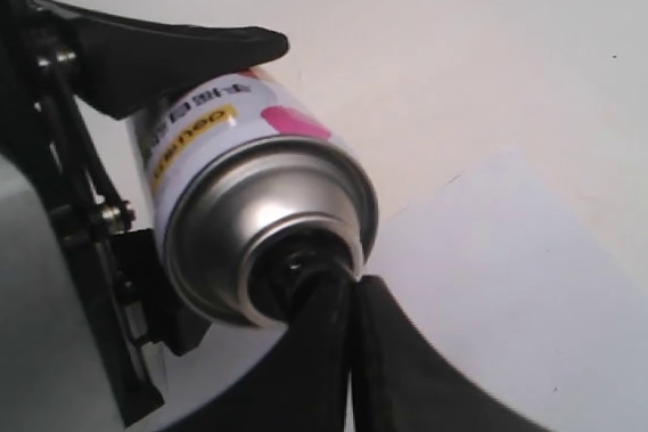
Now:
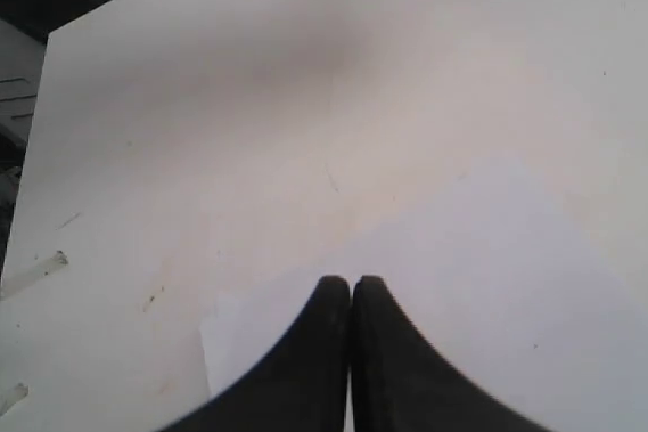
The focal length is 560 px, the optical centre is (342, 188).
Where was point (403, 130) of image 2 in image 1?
[391, 120]
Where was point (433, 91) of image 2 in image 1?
[424, 74]
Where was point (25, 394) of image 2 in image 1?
out of view
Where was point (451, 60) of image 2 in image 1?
[444, 38]
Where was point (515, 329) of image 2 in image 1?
[537, 368]
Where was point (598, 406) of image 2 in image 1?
out of view
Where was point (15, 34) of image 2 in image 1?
out of view
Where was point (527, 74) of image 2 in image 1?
[535, 53]
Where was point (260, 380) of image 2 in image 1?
on the gripper
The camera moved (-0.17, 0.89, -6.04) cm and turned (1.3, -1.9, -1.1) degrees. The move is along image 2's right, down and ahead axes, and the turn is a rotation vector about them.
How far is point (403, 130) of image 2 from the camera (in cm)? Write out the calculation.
In image 1: (391, 120)
Lens distortion: small
Corrected for the turn = (391, 120) rotated by (-1.3, 1.9, 1.1) degrees = (411, 134)
Parallax in x = 411 - 403 = 8 px, too small to triangulate
Estimated depth ≈ 41.9 cm
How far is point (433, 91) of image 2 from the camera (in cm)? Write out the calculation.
In image 1: (424, 74)
Lens distortion: small
Corrected for the turn = (424, 74) rotated by (-1.3, 1.9, 1.1) degrees = (445, 88)
Parallax in x = 445 - 433 = 12 px
Pixels from centre = 445 - 342 = 103 px
Depth = (focal length · move right - pixels from centre · move ahead) / parallax = (560 · (-0.17) - 103 · (-6.04)) / 12 = (-95.2 - (-622.12)) / 12 = 526.92 / 12 = 43.9 cm
